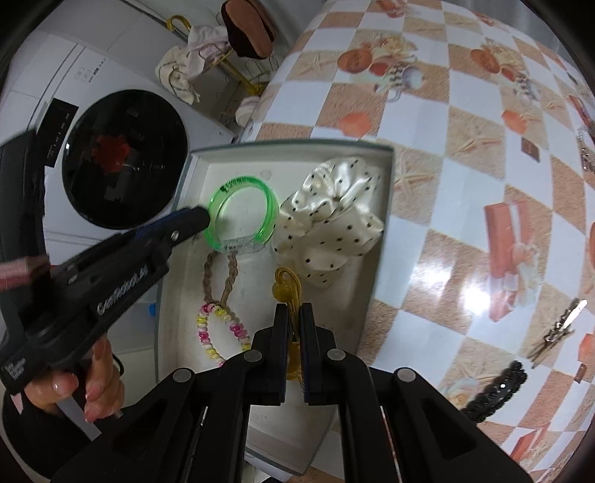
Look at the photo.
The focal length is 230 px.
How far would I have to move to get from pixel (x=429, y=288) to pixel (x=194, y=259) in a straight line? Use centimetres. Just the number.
23.9
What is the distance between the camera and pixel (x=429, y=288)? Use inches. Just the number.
6.0
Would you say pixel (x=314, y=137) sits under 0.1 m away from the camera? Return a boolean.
False
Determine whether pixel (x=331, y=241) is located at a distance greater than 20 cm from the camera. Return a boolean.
False
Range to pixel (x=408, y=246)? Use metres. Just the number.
0.162
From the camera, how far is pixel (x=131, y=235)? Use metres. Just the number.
0.152
